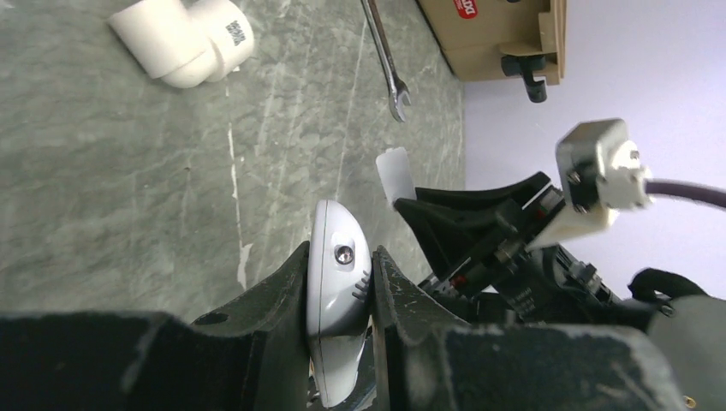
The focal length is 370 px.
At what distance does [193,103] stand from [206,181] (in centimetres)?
4.8

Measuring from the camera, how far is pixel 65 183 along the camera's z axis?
0.165 m

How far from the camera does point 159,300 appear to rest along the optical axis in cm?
20.5

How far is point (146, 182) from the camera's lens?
0.646 feet

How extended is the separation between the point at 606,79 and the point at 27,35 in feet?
2.507

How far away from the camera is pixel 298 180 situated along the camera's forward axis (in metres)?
0.305

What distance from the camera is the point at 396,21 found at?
17.99 inches

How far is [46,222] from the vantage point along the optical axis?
16.0 cm

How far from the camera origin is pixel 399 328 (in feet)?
0.224

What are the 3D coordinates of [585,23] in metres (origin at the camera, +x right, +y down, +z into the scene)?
(0.395, -0.326, 0.646)

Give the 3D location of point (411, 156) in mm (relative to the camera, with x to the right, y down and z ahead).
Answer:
(68, -71, 510)

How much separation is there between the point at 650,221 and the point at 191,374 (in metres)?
0.788

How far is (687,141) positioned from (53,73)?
0.800 m

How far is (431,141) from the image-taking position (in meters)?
0.577

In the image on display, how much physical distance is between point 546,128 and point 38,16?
28.87 inches

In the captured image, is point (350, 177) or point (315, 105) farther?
point (350, 177)

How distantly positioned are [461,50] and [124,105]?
20.51 inches

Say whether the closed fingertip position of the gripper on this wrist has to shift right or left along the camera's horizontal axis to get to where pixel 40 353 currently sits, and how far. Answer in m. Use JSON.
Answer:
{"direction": "left", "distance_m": 0.022}

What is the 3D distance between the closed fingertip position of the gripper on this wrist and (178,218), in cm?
12.0

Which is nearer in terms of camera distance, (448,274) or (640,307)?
(640,307)

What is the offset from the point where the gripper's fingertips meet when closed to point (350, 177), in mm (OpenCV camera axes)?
(-6, -48, 227)

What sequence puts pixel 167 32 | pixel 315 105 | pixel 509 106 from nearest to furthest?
pixel 167 32
pixel 315 105
pixel 509 106

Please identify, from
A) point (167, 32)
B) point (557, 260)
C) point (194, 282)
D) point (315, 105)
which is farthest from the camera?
point (315, 105)

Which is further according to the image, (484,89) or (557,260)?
(484,89)

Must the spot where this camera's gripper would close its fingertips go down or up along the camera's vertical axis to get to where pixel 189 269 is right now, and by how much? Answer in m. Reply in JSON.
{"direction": "down", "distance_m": 0.020}

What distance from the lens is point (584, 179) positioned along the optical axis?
195mm

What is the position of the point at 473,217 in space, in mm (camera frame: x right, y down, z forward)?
(78, 7, 256)
